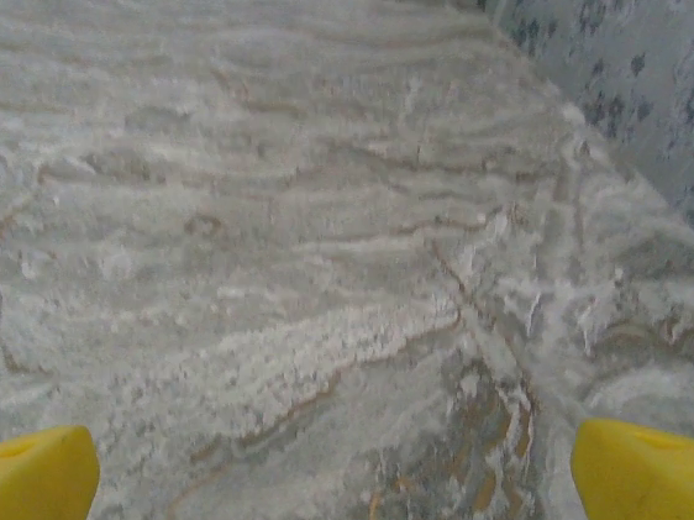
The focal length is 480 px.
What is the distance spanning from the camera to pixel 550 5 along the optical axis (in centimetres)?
39.7

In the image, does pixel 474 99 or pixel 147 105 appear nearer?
pixel 147 105

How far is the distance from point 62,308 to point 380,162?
0.504 ft

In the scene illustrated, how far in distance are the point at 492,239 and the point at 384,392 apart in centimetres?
9.3

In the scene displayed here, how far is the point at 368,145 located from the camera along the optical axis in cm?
24.8

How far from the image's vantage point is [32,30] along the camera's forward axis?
0.272m

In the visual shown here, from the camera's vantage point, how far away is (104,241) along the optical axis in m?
0.184

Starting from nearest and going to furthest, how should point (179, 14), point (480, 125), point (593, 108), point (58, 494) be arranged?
point (58, 494) → point (480, 125) → point (179, 14) → point (593, 108)

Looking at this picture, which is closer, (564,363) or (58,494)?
(58,494)

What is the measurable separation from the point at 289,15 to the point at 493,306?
25.1cm

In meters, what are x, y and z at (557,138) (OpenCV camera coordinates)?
(0.119, -0.069, 0.277)

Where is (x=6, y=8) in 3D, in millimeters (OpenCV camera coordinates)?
(-206, -153, 284)

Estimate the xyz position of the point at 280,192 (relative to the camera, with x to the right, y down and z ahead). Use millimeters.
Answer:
(-30, -30, 216)

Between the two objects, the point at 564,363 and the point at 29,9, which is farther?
the point at 29,9

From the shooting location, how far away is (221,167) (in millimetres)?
221

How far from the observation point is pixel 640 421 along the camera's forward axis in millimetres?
170

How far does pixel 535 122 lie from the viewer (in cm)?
28.5

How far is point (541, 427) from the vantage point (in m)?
0.163

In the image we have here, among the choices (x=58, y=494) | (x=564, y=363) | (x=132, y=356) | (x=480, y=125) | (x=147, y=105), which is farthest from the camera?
(x=480, y=125)

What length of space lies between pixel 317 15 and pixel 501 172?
0.598 ft

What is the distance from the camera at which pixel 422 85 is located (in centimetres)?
29.4

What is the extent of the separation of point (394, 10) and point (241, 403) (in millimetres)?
318

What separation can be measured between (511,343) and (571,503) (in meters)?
0.056
